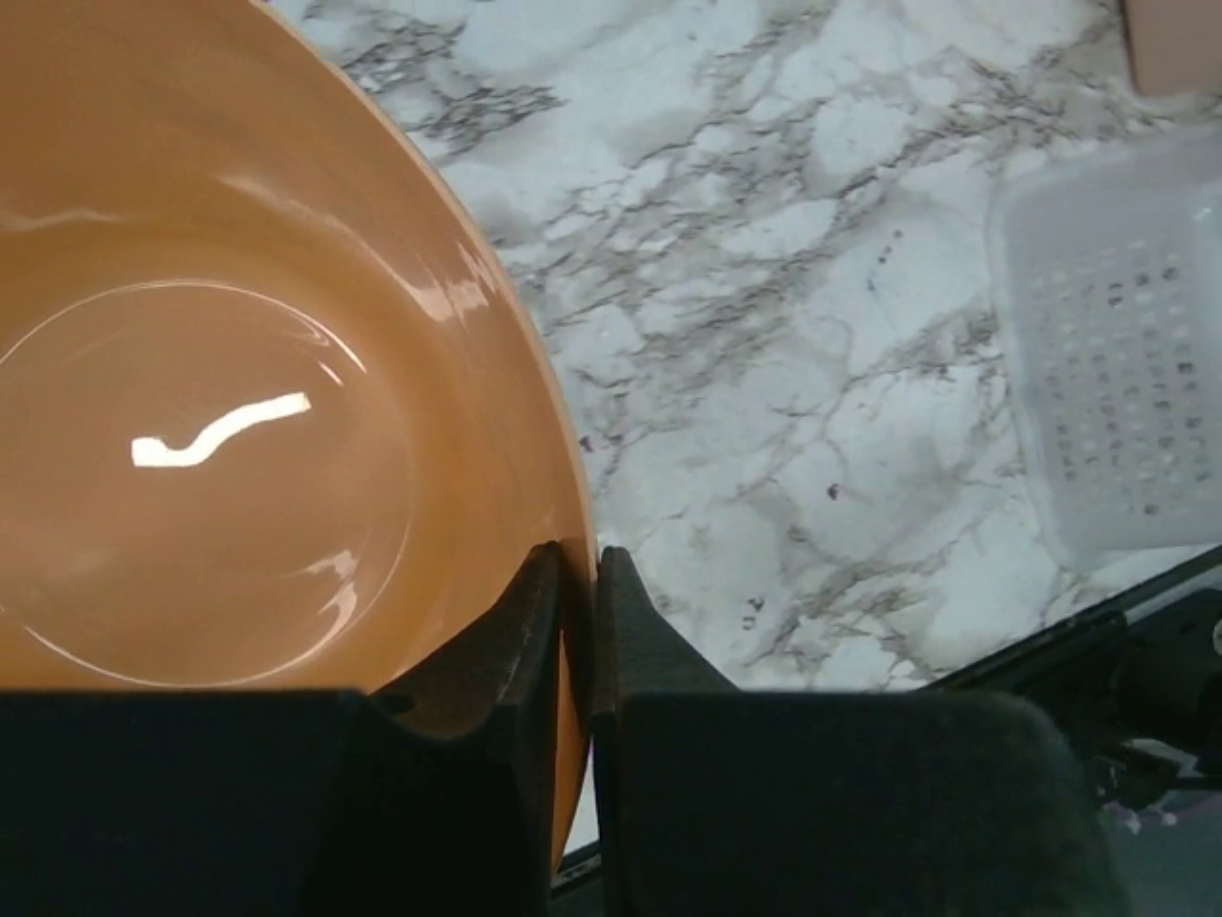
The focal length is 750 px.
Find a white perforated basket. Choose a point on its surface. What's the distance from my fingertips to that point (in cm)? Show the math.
Where the fingertips would meet: at (583, 562), depth ≈ 14.9 cm
White perforated basket: at (1104, 243), depth ≈ 41.5 cm
Ahead = object depth - fingertip depth = 41.5 - 14.9 = 26.6 cm
Right of the fingertips ≈ 28.0 cm
Down from the fingertips ≈ -14.4 cm
Straight-line distance = √(ahead² + right² + down²) = √(26.6² + 28.0² + (-14.4)²) = 41.2 cm
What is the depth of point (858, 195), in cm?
42.8
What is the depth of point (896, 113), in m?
0.432
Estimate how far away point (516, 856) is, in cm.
7.4
